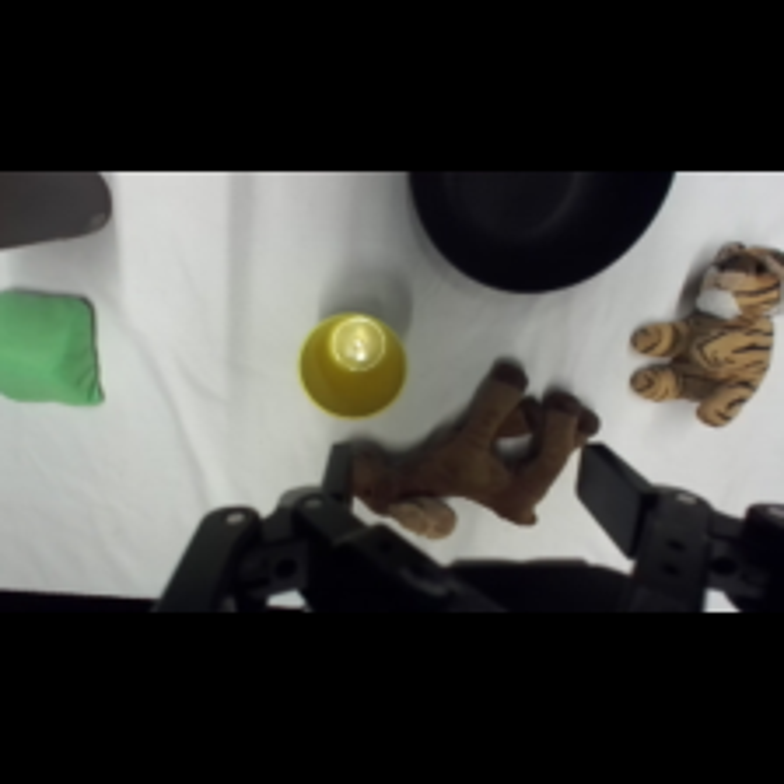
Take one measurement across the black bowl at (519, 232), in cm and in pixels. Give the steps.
Real span ≈ 14.7 cm
Edges: (428, 232), (642, 232)
Span in pixels = 642 − 428 = 214 px
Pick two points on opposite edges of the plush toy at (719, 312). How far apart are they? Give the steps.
Real span ≈ 12.2 cm
Edges: (682, 398), (746, 250)
Span in pixels = √((746 − 682)² + (398 − 250)²) = 161 px
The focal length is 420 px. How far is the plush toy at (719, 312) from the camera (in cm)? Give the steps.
Distance = focal length × real span ÷ span in pixels = 420 × 12.2 ÷ 161 = 31.8 cm
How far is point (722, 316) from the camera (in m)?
0.321
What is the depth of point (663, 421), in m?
0.401
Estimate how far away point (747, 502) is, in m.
0.430
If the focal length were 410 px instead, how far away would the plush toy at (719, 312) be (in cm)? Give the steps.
Distance = focal length × real span ÷ span in pixels = 410 × 12.2 ÷ 161 = 31.1 cm
